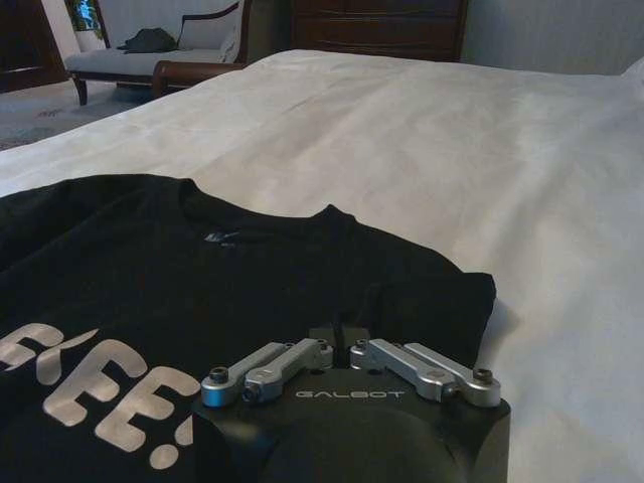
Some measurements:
nearer to lens (the surface at (239, 228) / the surface at (192, 28)): The surface at (239, 228)
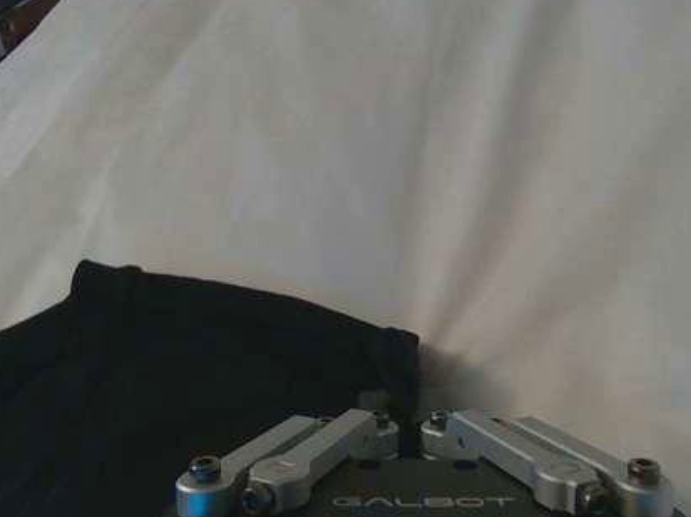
nearer to lens (the surface at (44, 178) / the surface at (402, 193)): The surface at (402, 193)
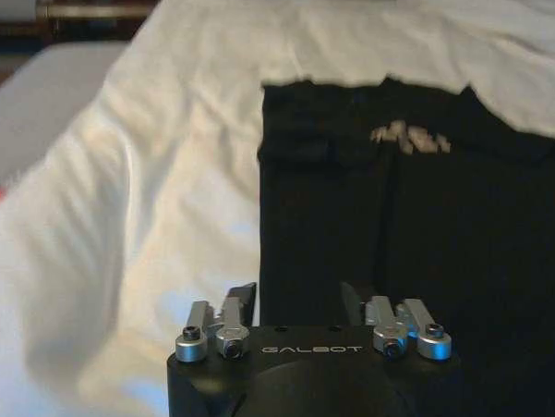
nearer to lens (the surface at (82, 404) / the surface at (221, 76)): The surface at (82, 404)
